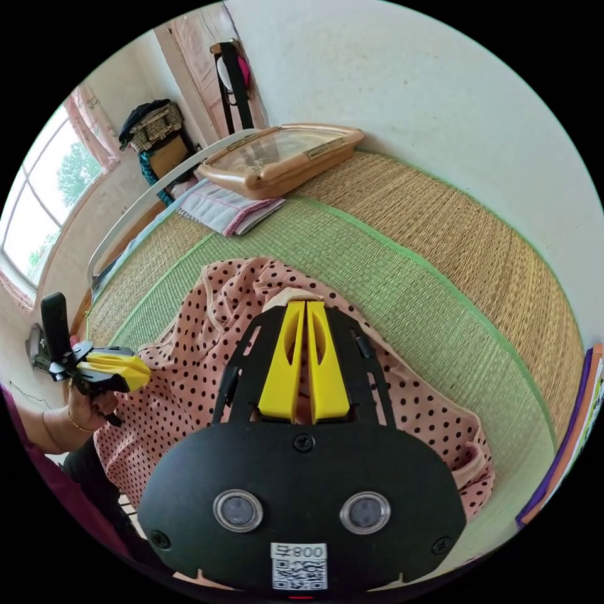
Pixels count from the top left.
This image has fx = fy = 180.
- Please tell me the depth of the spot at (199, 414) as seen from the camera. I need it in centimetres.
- 17.4cm
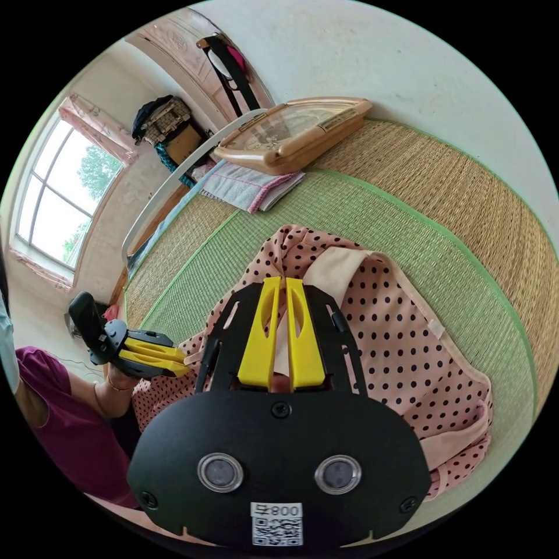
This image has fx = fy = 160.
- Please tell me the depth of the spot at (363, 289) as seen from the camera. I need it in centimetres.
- 17.4cm
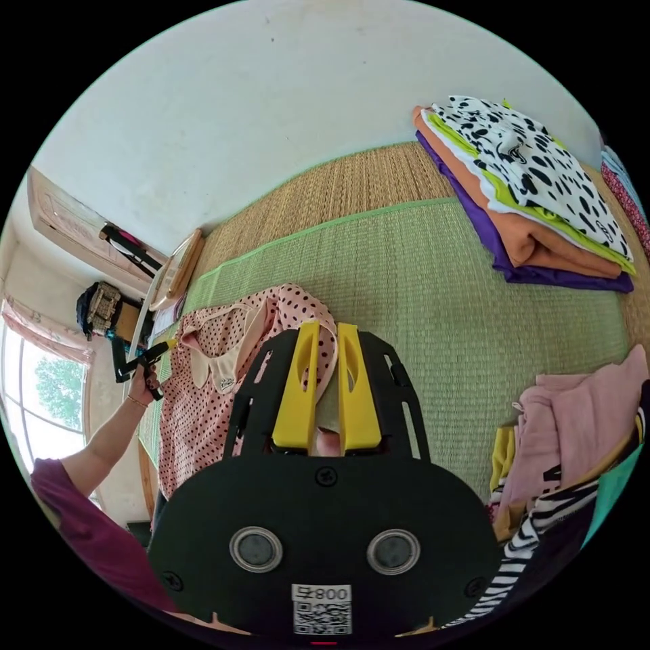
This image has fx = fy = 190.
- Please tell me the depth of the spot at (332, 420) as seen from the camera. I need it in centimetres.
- 22.2cm
